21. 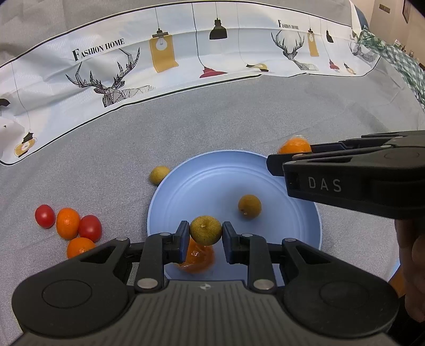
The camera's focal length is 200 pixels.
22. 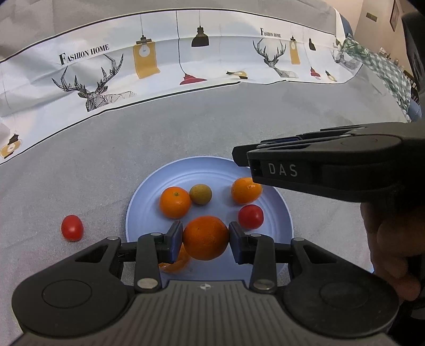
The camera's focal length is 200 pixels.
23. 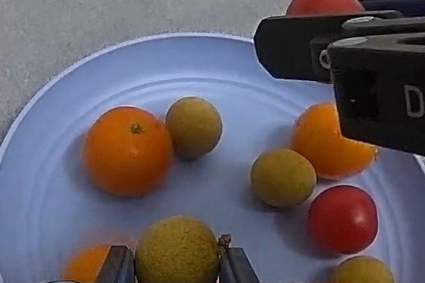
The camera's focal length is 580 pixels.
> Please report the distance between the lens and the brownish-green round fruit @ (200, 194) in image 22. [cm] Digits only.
24.7
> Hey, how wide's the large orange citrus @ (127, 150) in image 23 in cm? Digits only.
3.9
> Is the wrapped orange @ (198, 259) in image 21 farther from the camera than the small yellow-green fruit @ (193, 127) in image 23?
No
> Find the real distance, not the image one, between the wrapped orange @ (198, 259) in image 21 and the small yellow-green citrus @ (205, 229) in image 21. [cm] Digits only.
6.4
